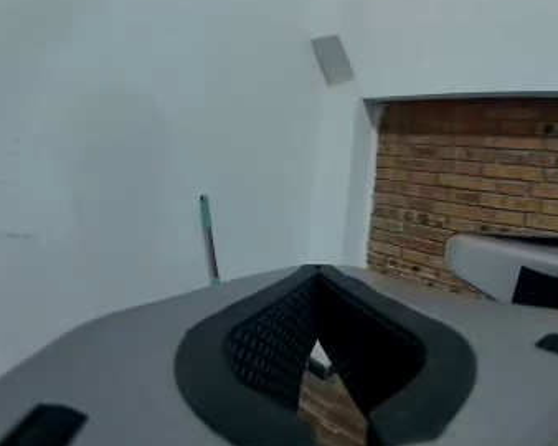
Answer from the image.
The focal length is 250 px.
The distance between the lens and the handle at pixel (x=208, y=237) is 76 centimeters.
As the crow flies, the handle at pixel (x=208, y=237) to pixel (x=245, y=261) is 18 centimeters.
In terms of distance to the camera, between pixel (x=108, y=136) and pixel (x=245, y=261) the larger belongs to pixel (x=245, y=261).
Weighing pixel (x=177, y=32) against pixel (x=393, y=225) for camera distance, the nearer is pixel (x=177, y=32).
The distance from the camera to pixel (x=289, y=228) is 101 centimeters.
